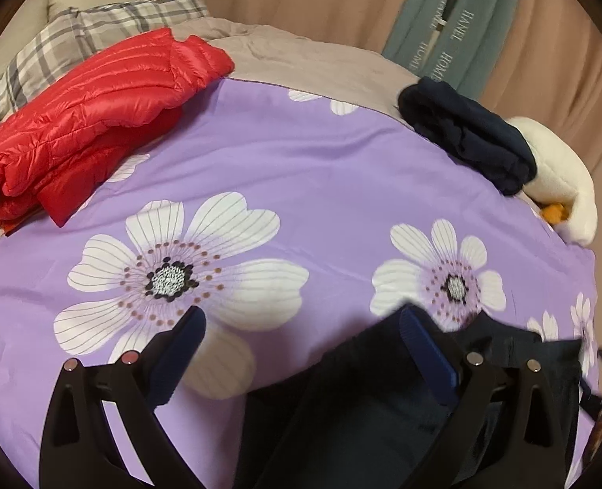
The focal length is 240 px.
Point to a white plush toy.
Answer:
(558,186)

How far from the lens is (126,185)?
0.822ft

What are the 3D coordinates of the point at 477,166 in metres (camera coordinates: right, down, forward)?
(0.330, -0.144, 0.347)

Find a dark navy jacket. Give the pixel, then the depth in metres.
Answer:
(365,418), 0.148 metres

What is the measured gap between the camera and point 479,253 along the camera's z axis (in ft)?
1.046

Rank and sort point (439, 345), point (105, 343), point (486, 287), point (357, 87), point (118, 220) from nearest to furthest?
point (439, 345)
point (105, 343)
point (118, 220)
point (486, 287)
point (357, 87)

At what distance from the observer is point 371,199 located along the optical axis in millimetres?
328

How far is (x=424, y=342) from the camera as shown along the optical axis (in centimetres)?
8.4

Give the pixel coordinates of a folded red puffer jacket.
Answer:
[92, 118]

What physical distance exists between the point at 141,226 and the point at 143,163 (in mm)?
123

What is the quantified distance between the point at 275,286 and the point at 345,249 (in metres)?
0.091

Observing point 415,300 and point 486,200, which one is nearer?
point 415,300

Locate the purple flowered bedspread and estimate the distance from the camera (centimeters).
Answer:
(302, 178), 32.0 centimeters

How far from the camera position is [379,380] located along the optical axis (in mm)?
166

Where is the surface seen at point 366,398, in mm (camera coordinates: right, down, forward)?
(51, 121, 157)

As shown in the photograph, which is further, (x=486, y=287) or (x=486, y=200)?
(x=486, y=200)

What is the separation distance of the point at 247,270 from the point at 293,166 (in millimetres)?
172

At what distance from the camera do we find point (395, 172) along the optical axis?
0.357 metres

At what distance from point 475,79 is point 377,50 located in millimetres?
447

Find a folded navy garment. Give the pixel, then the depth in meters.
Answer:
(467, 134), 0.312 meters

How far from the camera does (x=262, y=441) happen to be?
13.2 cm

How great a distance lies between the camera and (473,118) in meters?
0.302
